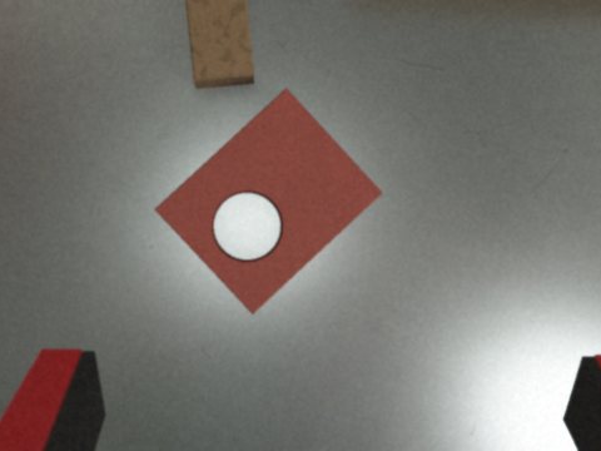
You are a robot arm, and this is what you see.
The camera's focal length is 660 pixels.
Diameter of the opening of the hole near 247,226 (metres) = 0.03
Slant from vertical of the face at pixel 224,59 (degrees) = 90
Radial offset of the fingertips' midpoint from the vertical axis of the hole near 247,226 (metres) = 0.03
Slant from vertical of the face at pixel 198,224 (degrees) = 90
